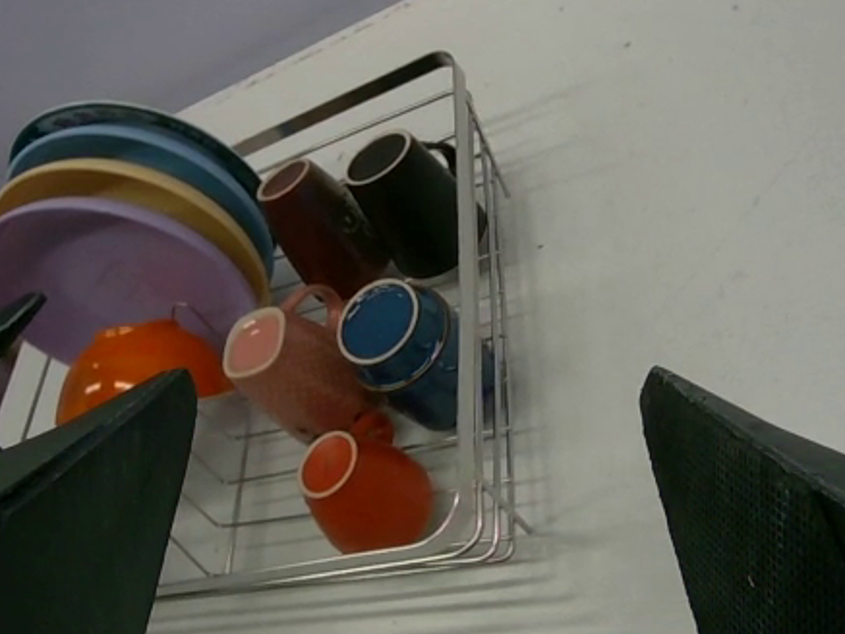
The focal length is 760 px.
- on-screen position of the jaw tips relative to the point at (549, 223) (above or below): Below.
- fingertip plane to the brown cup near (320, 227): 25 centimeters.
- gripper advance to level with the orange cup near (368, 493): 8 centimeters.
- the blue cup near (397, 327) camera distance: 39 centimeters.
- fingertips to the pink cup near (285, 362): 27 centimeters.
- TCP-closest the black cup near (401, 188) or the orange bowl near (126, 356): The black cup.
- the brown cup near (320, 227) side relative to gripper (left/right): Left.
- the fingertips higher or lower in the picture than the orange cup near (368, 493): Higher.
